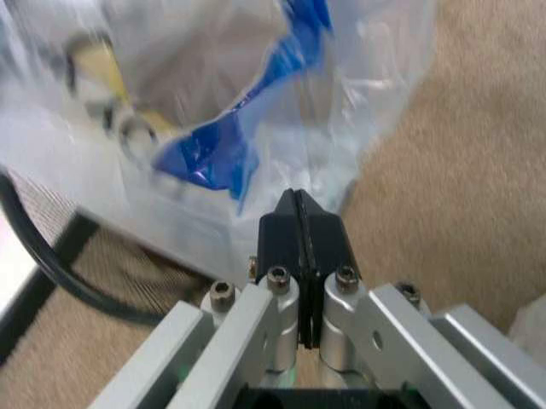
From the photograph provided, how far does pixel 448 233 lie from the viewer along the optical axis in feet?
1.406

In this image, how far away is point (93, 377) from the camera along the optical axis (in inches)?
16.97

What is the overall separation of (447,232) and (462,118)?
0.558 ft

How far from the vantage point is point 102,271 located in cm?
48.7

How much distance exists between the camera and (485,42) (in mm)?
527

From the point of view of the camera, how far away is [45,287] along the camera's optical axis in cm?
46.5

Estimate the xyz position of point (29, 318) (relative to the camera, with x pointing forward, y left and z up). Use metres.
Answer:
(0.459, 0.403, -0.139)

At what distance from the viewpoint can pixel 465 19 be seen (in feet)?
1.796

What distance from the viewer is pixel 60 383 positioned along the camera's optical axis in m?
0.434

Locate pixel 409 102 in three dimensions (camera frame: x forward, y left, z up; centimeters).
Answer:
(50.7, -25.5, 14.4)

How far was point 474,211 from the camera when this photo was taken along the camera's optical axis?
43.5 cm

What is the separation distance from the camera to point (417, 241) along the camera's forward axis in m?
0.430

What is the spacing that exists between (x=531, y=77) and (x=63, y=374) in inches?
34.75

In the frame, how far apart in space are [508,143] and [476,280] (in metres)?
0.198

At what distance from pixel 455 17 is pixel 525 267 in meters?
0.380

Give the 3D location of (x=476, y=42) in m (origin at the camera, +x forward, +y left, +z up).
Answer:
(0.529, -0.394, 0.238)

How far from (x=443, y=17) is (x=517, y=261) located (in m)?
0.377

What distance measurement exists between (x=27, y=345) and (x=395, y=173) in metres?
0.651
